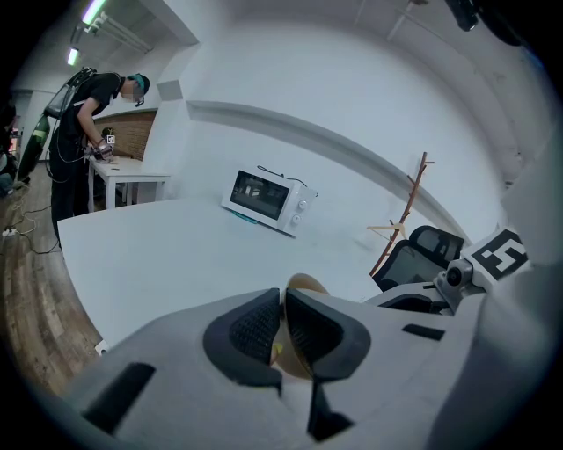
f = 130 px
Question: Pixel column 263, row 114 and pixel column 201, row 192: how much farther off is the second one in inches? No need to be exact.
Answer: 10

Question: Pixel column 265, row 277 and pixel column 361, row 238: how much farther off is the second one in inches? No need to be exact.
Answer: 30

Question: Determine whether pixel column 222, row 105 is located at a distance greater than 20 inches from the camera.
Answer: Yep.

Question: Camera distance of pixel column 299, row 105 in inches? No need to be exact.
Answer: 31

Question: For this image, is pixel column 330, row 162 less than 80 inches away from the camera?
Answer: Yep.

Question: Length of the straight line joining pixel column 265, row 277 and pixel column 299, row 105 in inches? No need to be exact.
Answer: 44

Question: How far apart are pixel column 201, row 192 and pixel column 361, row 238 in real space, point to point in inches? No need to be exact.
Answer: 61

